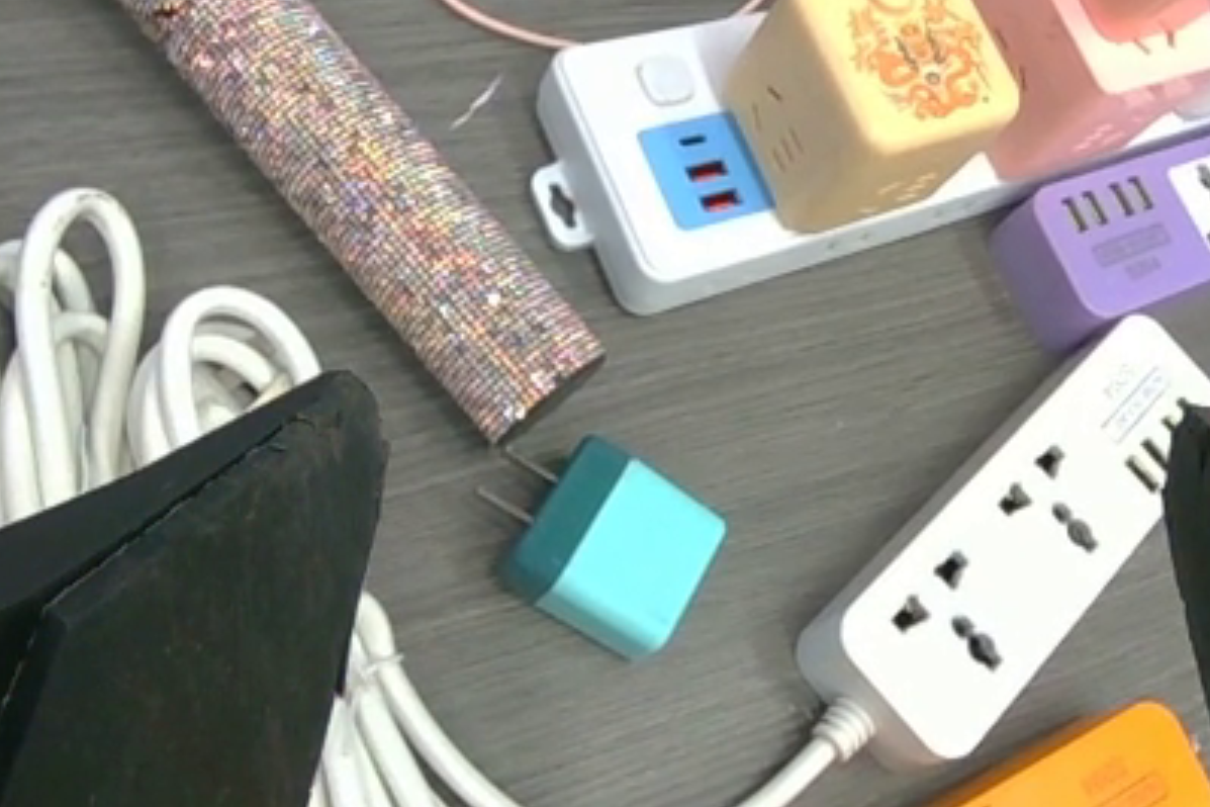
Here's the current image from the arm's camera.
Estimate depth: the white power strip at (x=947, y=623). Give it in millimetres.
349 millimetres
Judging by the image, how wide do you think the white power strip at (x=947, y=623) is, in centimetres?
5.2 centimetres
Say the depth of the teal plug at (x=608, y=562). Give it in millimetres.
325 millimetres
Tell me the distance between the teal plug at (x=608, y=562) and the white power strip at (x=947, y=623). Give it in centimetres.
9.3 centimetres
